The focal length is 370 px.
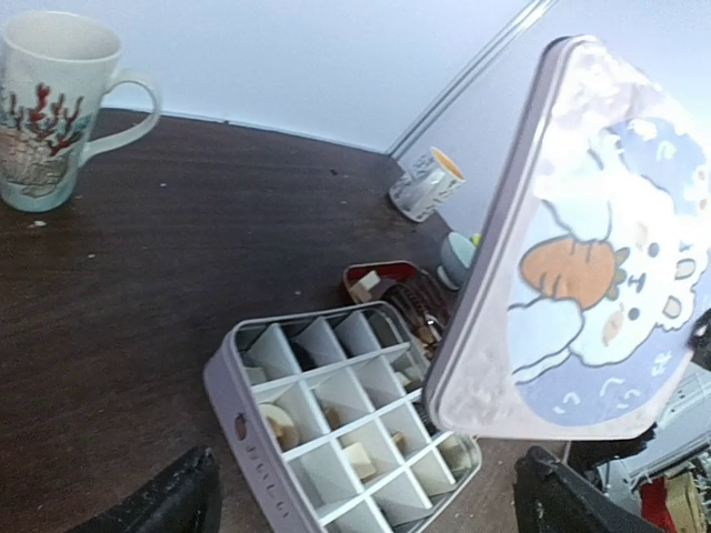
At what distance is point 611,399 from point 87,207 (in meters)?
0.402

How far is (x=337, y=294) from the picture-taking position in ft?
1.339

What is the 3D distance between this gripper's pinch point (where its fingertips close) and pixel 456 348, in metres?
0.064

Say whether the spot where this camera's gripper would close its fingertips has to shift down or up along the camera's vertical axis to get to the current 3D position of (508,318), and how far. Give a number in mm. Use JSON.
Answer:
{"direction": "up", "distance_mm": 37}

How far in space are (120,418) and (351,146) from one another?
2.336 ft

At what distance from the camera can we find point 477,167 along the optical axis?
812 mm

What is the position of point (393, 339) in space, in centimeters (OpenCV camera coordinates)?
(2.7, 5.8, 34.9)

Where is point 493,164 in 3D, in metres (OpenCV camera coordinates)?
(0.292, -0.255, 0.787)

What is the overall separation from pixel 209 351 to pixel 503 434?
214 millimetres

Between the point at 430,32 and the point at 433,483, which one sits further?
the point at 430,32

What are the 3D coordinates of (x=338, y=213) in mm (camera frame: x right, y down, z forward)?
(-38, -90, 523)

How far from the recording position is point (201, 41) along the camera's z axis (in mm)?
374

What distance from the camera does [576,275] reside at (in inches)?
5.31

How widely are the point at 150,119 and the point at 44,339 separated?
0.175 metres

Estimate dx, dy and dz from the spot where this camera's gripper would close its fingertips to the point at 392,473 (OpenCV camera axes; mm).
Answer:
(18, 85, 144)

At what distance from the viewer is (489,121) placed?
2.547 feet

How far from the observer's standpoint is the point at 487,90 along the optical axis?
0.765 meters

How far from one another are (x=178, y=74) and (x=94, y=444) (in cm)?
43.4

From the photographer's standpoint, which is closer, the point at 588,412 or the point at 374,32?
the point at 588,412

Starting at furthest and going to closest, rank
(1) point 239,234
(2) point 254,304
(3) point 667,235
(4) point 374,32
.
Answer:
(4) point 374,32 → (1) point 239,234 → (2) point 254,304 → (3) point 667,235

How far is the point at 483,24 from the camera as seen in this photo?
0.648m

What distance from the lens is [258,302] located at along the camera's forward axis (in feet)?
1.079

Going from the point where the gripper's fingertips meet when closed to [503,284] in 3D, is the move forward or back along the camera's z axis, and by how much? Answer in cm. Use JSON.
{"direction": "forward", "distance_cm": 4.0}

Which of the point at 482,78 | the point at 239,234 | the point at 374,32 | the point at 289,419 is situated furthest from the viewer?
the point at 482,78

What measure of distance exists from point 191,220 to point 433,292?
343 mm

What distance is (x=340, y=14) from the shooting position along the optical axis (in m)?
0.460
